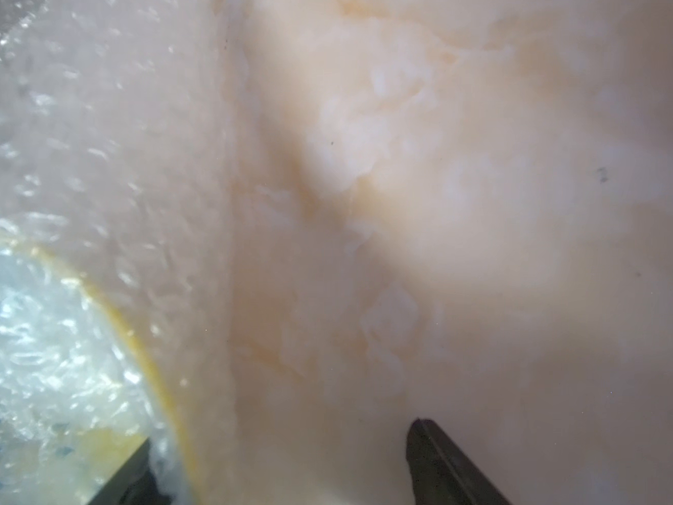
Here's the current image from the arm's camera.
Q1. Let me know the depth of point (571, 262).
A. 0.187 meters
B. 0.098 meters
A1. B

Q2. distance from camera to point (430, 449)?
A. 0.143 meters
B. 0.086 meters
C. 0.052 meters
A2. B

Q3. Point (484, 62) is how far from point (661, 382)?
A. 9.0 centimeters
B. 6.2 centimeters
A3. A

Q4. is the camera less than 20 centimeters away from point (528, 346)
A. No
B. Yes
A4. B

